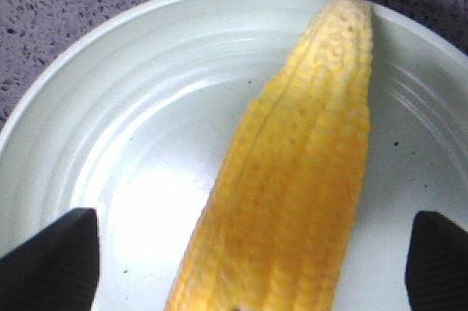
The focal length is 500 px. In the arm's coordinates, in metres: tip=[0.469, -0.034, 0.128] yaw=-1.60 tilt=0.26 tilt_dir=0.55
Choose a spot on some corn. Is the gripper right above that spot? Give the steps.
Corn: pixel (251, 301)
Spot straight below the gripper: (267, 225)
Gap right in the picture: about -0.003 m
Gap up in the picture: about -0.021 m
Picture right, in the arm's axes = (cos(yaw), sin(yaw)) = (cos(-1.60), sin(-1.60)) = (-0.029, -1.000)
Picture up, in the arm's axes = (-sin(yaw), cos(yaw)) = (1.000, -0.029)
Move = gap right * picture right + gap up * picture up = -0.003 * (-0.029, -1.000) + (-0.021) * (1.000, -0.029) = (-0.021, 0.004) m
Target = tip + move = (0.469, -0.034) + (-0.021, 0.004) = (0.448, -0.030) m
Distance to move = sqrt((-0.021)^2 + 0.004^2) = 0.021 m
Lined up (within 0.02 m)? 0.021 >= 0.02, so no
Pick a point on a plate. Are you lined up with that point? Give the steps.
Plate: pixel (122, 129)
Spot straight below the gripper: (267, 225)
Gap right in the picture: about -0.058 m
Gap up in the picture: about 0.016 m
Picture right, in the arm's axes = (cos(yaw), sin(yaw)) = (cos(-1.60), sin(-1.60)) = (-0.029, -1.000)
Picture up, in the arm's axes = (-sin(yaw), cos(yaw)) = (1.000, -0.029)
Move = gap right * picture right + gap up * picture up = -0.058 * (-0.029, -1.000) + 0.016 * (1.000, -0.029) = (0.018, 0.058) m
Target = tip + move = (0.469, -0.034) + (0.018, 0.058) = (0.487, 0.024) m
Distance to move = sqrt(0.018^2 + 0.058^2) = 0.061 m
Lined up (within 0.02 m)? 0.061 >= 0.02, so no
